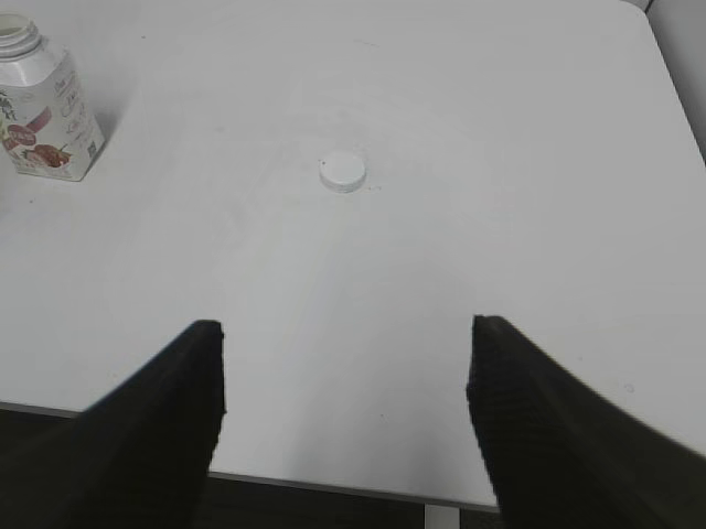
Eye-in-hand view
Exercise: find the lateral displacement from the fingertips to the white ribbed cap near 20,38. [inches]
8.3 left
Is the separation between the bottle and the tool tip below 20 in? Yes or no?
Yes.
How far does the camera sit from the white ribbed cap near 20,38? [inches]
14.0
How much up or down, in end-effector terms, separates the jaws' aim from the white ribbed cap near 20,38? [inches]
1.9 up
